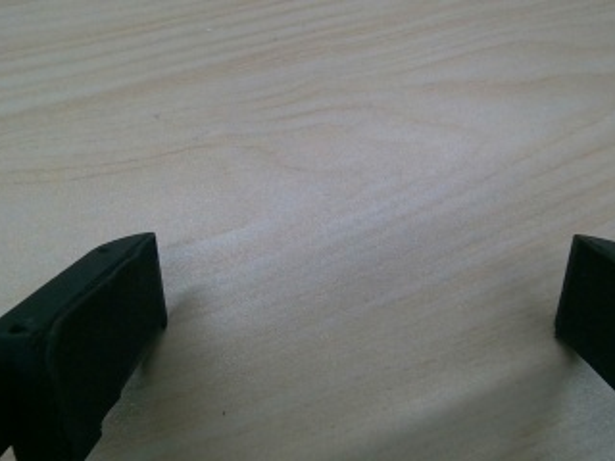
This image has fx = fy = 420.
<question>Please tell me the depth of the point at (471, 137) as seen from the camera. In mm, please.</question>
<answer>123 millimeters.</answer>
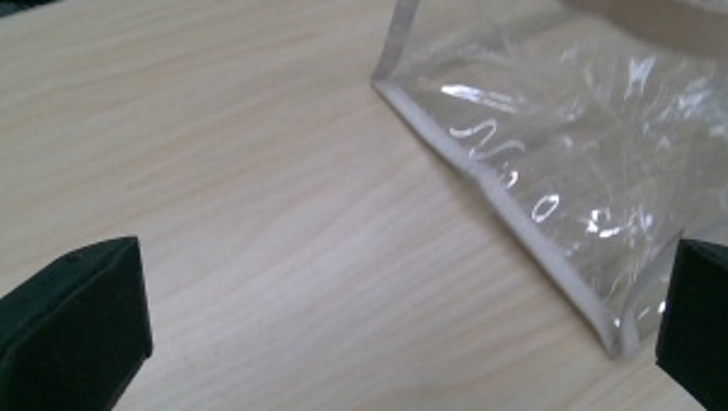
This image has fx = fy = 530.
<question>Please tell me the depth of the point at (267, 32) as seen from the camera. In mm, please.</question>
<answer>346 millimeters.</answer>
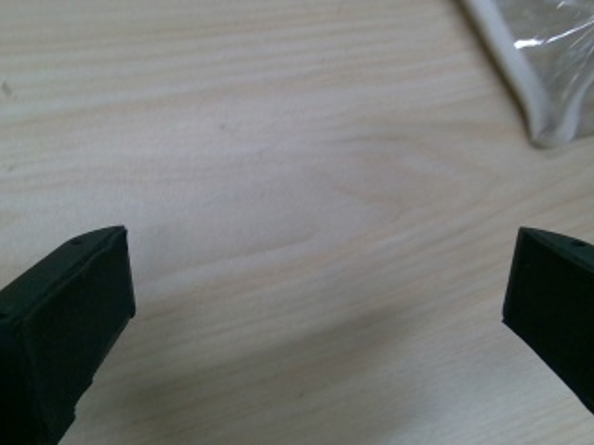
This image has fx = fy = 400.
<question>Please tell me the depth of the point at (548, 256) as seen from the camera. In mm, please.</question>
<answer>83 millimeters.</answer>
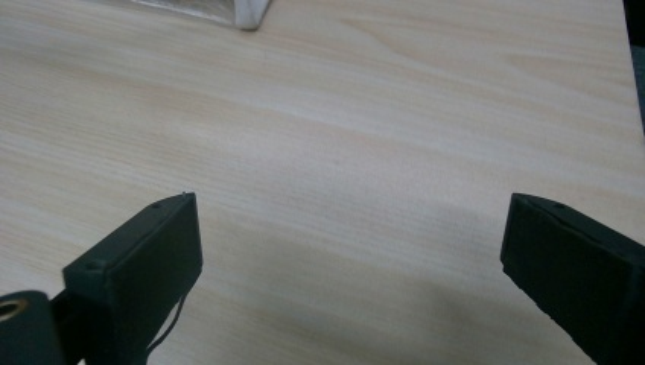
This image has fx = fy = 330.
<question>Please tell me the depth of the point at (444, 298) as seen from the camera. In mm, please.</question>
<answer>112 millimeters.</answer>
